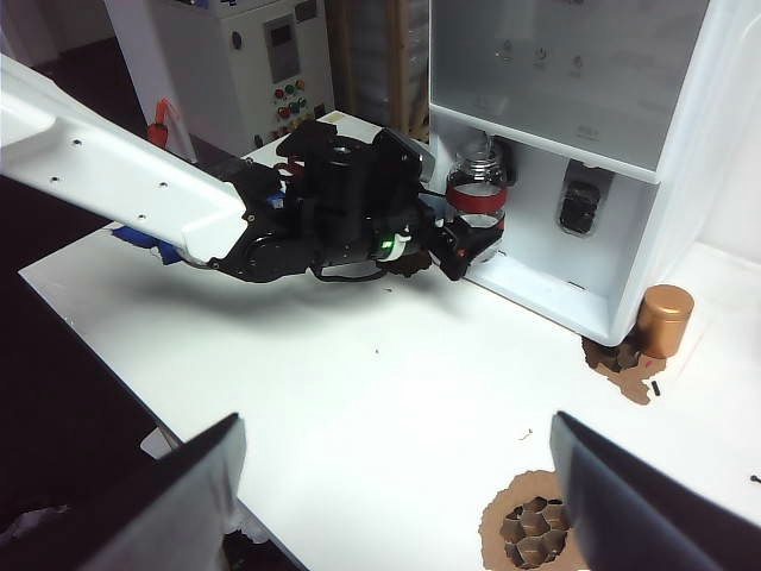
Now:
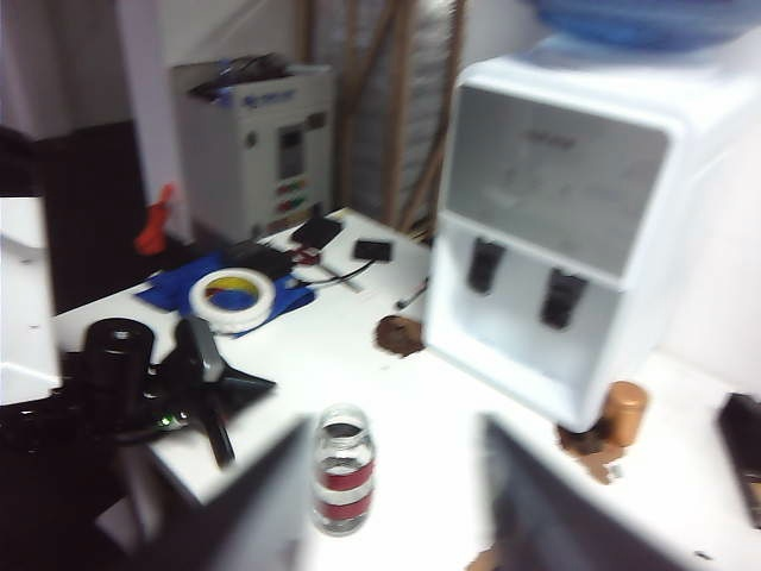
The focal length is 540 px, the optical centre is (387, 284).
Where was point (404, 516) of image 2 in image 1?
[413, 460]
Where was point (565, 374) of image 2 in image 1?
[592, 283]
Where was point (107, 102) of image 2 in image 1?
[90, 19]
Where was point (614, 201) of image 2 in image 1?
[644, 67]
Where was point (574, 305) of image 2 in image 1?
[600, 203]
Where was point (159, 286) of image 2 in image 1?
hidden
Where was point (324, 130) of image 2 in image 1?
[316, 20]
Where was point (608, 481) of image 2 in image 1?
[647, 399]
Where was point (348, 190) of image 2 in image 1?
[351, 87]
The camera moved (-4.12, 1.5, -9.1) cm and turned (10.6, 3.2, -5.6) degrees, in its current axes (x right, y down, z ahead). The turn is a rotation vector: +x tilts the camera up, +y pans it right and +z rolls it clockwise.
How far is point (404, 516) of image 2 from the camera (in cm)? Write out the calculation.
Same point in image 1: (413, 460)
Lens distortion: small
Without the rotation = (413, 460) rotated by (-10.6, -3.2, 5.6) degrees = (360, 579)
Parallax in y = 579 - 516 = 63 px
Pixels from centre = 579 - 284 = 295 px
Depth = (focal length · move down - pixels from centre · move ahead) / parallax = (540 · 1.5 - 295 · (-9.1)) / 63 = (810 - (-2684.5)) / 63 = 3494.5 / 63 = 55.5 cm
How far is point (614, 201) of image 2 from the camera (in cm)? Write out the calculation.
Same point in image 1: (644, 67)
Lens distortion: small
Without the rotation = (644, 67) rotated by (-10.6, -3.2, 5.6) degrees = (610, 202)
Parallax in x = 610 - 614 = -4 px, too small to triangulate
Depth by eye ≈ 51.2 cm
